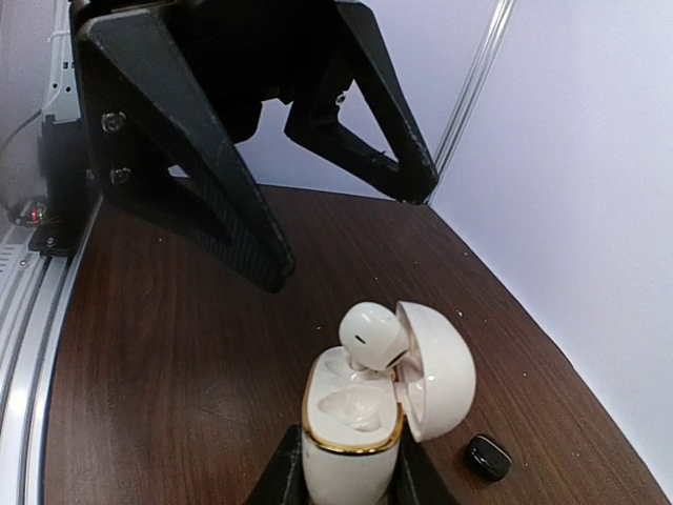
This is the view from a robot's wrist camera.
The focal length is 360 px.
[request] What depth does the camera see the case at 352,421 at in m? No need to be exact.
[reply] 0.07 m
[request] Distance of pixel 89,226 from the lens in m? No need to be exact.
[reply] 0.41 m
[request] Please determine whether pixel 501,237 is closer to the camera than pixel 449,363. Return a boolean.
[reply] false
